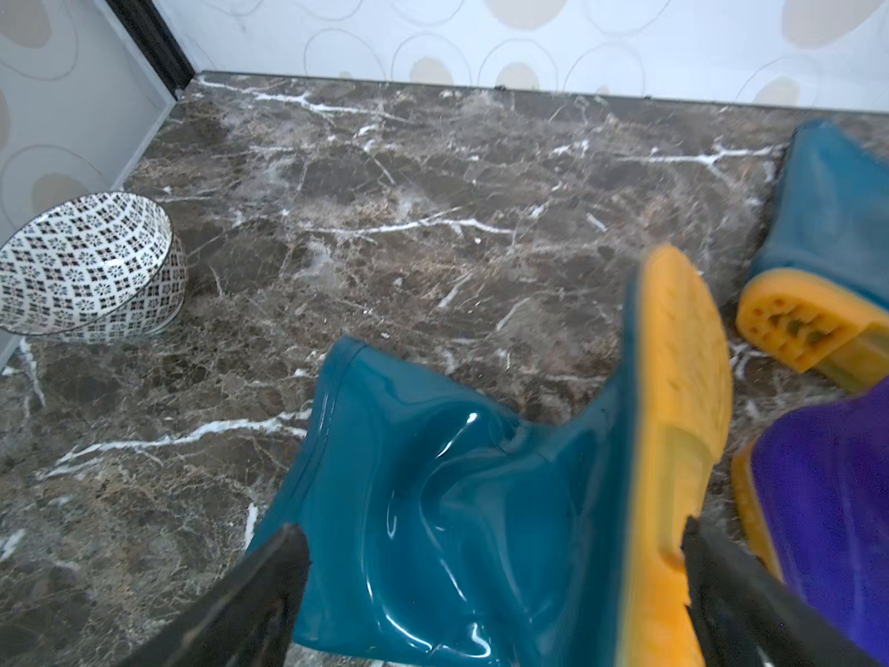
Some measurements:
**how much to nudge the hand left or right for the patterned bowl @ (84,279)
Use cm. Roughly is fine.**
33 centimeters to the left, more or less.

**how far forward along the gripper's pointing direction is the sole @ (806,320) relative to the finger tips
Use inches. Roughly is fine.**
Something like 7 inches.

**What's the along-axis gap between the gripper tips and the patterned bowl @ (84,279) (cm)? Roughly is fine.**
22 centimeters in the pointing direction.

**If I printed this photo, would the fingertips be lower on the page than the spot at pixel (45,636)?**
No.

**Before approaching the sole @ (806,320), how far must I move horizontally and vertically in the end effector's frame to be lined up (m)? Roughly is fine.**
Move 0.23 meters to the right and 0.03 meters down.

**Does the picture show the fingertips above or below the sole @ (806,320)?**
In the picture, the fingertips are below the sole @ (806,320).

